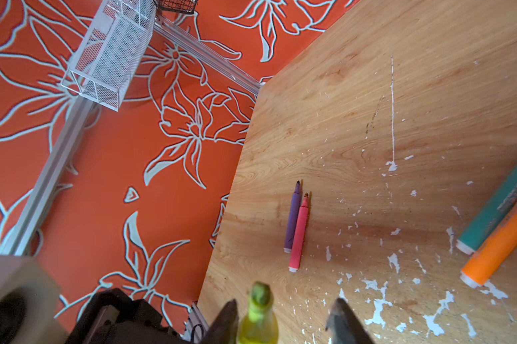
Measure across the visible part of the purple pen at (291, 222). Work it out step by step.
True span ≈ 12.3 cm
Edge pixels: (287, 252), (299, 181)
Apparent span = √((299 − 287)² + (252 − 181)²) = 72 px
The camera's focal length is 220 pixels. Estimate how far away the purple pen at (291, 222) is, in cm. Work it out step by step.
Distance from the camera = focal length × true span ÷ apparent span = 220 × 12.3 ÷ 72 = 37.6 cm
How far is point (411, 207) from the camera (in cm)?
24.5
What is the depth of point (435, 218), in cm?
22.2
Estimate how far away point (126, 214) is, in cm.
61.8
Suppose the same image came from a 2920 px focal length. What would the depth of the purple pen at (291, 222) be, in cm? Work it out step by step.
Distance from the camera = focal length × true span ÷ apparent span = 2920 × 12.3 ÷ 72 = 498.8 cm
